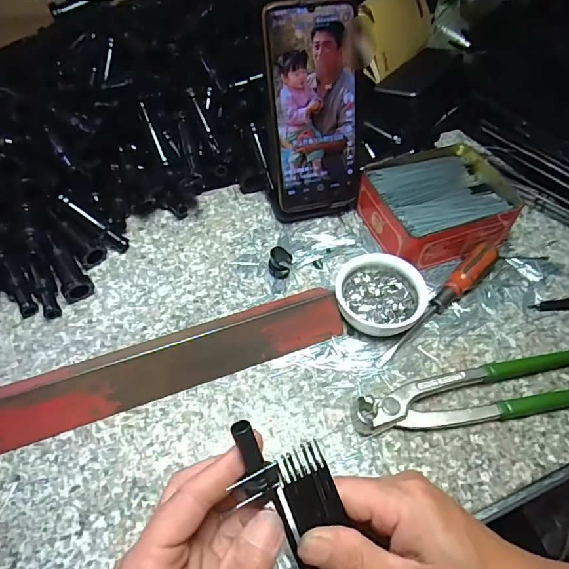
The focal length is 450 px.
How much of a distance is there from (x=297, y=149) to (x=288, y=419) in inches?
8.98

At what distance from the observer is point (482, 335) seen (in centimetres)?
36.8

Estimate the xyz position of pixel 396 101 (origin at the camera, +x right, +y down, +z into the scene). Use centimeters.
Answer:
(11.9, -19.3, 47.4)

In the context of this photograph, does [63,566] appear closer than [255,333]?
Yes

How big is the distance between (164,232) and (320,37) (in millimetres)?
218

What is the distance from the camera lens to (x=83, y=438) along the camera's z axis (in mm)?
311

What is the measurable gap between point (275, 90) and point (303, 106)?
0.028 metres

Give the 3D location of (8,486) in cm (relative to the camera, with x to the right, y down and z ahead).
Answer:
(-17.6, 12.9, 29.2)

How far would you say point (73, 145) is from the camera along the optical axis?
41.4 cm

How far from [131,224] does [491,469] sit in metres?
0.365

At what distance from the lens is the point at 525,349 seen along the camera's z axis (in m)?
0.362

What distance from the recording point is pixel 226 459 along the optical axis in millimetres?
218

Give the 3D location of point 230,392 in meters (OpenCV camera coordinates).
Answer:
(-0.040, 0.080, 0.333)

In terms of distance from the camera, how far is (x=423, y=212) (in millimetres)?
410

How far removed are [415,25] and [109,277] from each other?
19.97 inches

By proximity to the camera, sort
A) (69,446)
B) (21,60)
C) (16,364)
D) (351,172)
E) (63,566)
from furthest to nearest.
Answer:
(21,60) > (351,172) > (16,364) > (69,446) > (63,566)

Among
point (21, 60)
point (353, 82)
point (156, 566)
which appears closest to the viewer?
point (156, 566)

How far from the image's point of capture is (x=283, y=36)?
1.156 ft

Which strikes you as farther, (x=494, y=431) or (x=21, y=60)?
(x=21, y=60)

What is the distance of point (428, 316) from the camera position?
375 millimetres

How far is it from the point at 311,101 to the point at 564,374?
300 millimetres

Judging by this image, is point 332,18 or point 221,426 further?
point 332,18

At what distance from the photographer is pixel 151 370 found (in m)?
0.325
